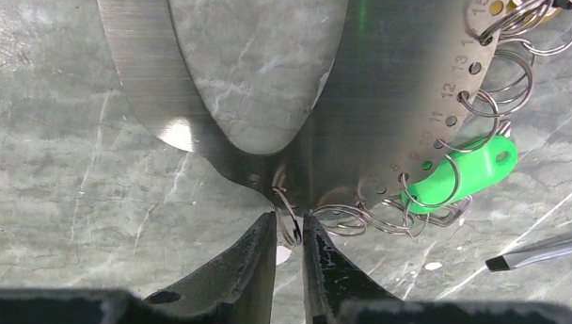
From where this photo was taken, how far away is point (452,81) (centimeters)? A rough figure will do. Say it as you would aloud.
Thirteen centimetres
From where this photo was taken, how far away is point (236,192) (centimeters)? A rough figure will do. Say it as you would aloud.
Sixteen centimetres
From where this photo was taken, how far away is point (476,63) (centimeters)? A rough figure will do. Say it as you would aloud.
Thirteen centimetres
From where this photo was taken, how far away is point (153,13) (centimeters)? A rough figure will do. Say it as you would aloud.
Twelve centimetres
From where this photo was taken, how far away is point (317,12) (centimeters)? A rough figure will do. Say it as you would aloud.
Twelve centimetres
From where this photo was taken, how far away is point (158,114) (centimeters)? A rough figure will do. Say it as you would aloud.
Thirteen centimetres
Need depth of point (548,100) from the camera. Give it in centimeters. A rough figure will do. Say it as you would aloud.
Fifteen centimetres
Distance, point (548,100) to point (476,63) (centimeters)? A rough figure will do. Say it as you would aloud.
Four centimetres
